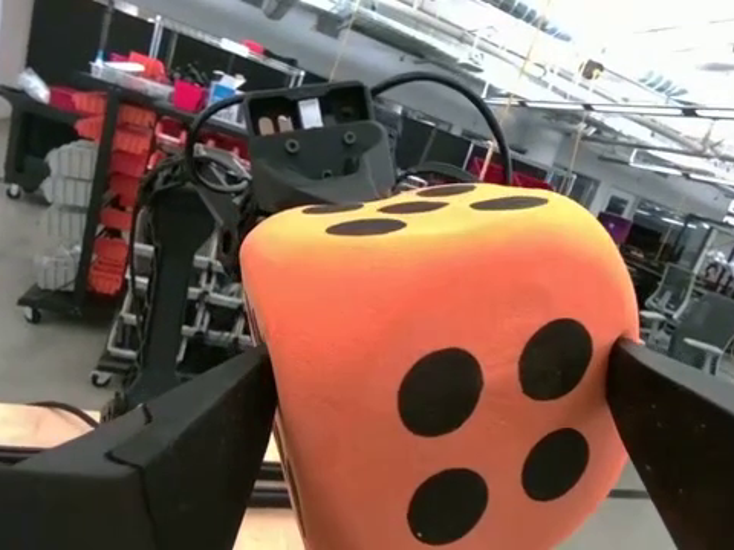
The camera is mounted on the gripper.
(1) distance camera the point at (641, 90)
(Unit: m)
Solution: 4.456 m
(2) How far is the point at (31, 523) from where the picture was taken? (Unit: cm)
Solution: 4.5 cm
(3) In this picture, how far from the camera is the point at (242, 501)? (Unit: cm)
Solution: 8.9 cm
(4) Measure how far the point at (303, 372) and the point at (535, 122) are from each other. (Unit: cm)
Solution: 508.9 cm
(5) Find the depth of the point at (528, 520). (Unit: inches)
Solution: 4.0 in
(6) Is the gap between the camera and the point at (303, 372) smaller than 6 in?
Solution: yes
